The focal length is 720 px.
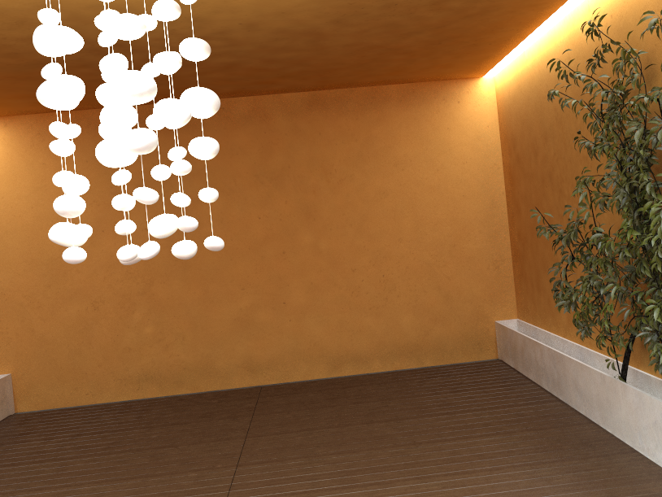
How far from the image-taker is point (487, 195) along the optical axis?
7.60 metres

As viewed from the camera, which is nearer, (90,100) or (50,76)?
(50,76)

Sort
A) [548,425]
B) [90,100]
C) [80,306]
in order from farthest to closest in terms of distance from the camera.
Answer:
[80,306] → [90,100] → [548,425]

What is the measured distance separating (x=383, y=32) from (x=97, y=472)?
150 inches

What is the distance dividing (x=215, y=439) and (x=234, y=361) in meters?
1.93

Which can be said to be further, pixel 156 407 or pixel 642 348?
pixel 156 407

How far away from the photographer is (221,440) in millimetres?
5619

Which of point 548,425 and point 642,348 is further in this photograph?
point 548,425

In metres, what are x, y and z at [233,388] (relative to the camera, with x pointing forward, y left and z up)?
(7.57, 1.00, -1.45)

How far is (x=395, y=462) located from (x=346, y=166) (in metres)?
3.66

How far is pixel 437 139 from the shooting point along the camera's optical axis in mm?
7572

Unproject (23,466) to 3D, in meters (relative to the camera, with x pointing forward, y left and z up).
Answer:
(5.51, 2.27, -1.61)

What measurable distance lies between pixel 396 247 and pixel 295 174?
1.31 meters

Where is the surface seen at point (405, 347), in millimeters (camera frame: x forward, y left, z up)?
(7615, -786, -1045)

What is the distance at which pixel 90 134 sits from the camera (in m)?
7.47

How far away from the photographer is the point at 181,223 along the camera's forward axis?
106 inches

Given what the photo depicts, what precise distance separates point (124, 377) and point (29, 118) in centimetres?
281

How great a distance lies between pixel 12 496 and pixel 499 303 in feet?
16.0

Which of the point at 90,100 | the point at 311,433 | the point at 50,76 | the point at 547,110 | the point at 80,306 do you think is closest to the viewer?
the point at 50,76

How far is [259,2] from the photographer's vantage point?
177 inches

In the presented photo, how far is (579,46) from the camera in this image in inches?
205

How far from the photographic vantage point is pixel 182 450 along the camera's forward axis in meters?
5.47

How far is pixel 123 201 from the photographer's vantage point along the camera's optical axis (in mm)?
2660
